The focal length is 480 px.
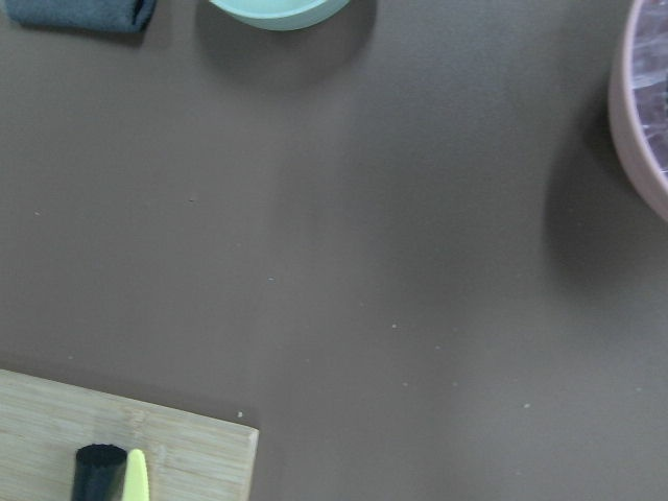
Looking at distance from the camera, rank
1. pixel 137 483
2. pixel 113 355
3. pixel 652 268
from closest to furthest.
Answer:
pixel 652 268 < pixel 137 483 < pixel 113 355

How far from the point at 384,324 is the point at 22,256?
290 mm

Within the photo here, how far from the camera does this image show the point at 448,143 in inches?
12.90

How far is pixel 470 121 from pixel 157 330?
0.269m

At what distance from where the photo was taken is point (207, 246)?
35.5 centimetres

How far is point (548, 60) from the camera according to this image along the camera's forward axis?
319 millimetres

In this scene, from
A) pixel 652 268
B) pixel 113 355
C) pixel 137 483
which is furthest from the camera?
pixel 113 355

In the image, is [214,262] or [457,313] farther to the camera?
[214,262]

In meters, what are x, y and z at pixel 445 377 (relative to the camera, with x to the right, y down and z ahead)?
(0.073, 0.085, 0.320)

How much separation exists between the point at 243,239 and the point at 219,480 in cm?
16.6

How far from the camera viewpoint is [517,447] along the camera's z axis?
1.018ft

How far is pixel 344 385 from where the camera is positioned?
0.332 metres

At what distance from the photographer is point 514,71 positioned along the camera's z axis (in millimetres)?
323

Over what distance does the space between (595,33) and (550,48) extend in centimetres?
2.9

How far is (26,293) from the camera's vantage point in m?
0.379

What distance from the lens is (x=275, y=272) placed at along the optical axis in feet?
1.132

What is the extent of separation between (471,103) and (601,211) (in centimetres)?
10.9

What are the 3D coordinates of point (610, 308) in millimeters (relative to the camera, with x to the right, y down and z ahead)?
(174, 38, 305)

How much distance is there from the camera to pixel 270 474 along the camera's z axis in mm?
337

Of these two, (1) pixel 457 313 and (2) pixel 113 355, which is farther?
(2) pixel 113 355

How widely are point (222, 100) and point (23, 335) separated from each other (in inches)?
9.47

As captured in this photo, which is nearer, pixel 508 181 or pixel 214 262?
pixel 508 181

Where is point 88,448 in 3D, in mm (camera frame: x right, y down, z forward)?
(-168, 136, 328)
